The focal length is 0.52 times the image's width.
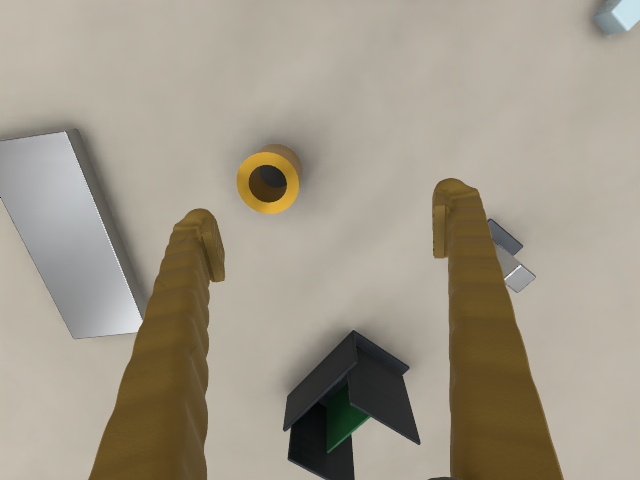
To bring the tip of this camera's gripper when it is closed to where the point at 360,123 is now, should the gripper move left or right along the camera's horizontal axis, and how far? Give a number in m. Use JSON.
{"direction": "right", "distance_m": 0.034}

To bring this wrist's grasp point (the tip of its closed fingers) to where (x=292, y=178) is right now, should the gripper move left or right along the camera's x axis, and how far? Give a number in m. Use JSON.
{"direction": "left", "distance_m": 0.026}

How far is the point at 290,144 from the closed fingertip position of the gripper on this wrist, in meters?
0.119

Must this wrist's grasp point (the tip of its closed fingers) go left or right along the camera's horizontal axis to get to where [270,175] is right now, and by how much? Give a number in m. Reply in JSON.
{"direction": "left", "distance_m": 0.051}

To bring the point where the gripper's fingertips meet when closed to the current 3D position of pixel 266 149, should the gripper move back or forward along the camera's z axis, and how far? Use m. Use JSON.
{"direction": "forward", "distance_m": 0.054}

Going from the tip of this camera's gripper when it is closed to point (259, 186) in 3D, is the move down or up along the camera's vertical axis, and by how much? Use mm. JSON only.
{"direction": "up", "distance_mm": 37}

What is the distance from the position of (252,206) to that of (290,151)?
2.49 inches

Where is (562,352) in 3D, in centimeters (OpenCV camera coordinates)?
(28.9, 13.4, 40.8)

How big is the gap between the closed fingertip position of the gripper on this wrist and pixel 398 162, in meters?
0.130

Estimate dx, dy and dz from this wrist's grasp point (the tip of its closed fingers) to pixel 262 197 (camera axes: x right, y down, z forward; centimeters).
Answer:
(-5.3, -2.5, 6.5)

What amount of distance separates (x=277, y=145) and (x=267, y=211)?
2.54 inches

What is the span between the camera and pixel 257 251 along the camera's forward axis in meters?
0.363

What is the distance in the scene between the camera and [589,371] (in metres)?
0.418

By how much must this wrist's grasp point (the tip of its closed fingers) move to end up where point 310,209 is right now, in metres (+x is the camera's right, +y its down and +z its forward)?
(-0.013, -0.018, 0.111)

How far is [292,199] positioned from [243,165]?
0.048m

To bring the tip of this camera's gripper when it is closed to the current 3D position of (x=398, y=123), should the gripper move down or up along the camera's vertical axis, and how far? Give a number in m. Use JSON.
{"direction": "up", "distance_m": 0.093}

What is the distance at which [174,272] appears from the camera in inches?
6.08

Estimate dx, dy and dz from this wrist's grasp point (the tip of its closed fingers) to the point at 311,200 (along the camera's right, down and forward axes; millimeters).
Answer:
(-12, -27, 107)

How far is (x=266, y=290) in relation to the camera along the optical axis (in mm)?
382

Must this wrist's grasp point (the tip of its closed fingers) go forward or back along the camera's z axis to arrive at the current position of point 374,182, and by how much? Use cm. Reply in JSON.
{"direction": "forward", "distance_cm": 9.9}
